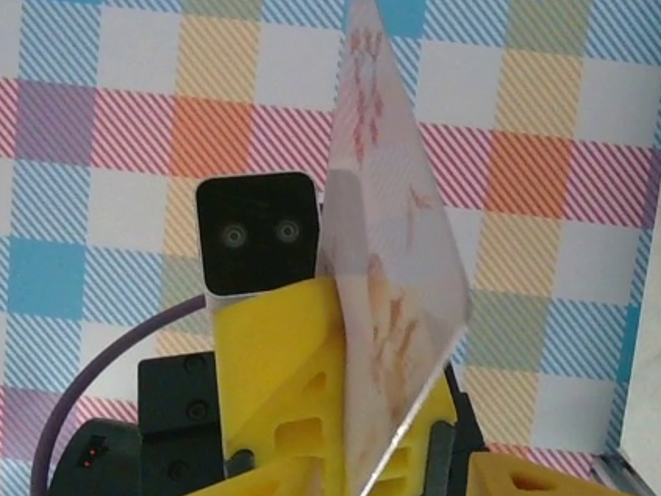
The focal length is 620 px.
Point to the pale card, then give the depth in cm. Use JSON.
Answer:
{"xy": [389, 301], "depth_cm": 8.2}

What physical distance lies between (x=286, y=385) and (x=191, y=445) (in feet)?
0.24

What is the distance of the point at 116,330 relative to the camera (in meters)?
0.72

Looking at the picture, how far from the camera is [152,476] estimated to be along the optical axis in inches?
6.99

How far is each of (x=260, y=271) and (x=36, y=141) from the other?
605mm

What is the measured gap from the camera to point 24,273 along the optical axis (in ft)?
2.40

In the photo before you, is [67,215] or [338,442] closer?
[338,442]

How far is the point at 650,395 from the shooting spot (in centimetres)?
55.2

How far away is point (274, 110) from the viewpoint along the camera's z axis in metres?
0.68

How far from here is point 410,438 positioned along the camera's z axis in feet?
0.45

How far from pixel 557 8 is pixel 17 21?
0.59 meters

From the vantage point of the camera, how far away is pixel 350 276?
106mm

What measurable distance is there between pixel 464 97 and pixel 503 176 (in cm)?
9.5

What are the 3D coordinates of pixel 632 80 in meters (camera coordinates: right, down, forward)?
(0.327, -0.182, 0.640)

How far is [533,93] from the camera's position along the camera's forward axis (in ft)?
2.14

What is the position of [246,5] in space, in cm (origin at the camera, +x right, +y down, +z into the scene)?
(-9.0, -26.3, 67.8)

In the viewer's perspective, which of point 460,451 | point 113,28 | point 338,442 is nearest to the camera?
point 338,442

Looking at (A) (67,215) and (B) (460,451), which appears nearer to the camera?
(B) (460,451)
